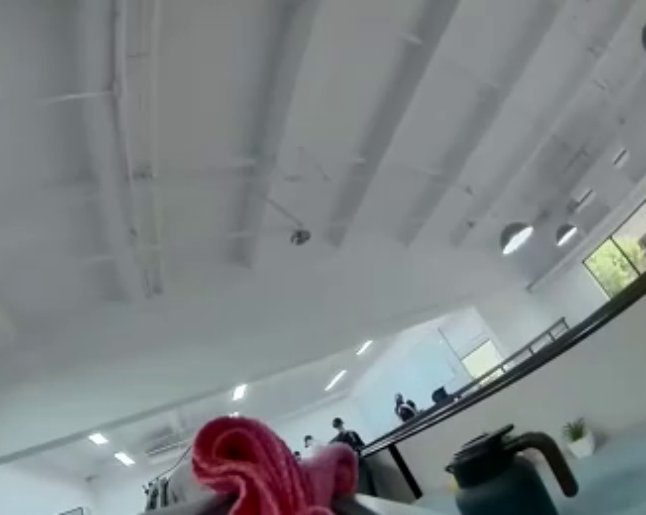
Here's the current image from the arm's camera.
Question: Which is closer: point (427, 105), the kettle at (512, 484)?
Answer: The kettle at (512, 484)

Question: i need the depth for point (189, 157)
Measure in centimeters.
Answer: 255 centimetres

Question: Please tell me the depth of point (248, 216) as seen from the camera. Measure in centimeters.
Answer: 335 centimetres

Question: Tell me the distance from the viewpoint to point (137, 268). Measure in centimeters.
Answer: 262 centimetres

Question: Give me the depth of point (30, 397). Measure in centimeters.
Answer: 180 centimetres

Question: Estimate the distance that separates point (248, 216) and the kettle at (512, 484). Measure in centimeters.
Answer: 333 centimetres

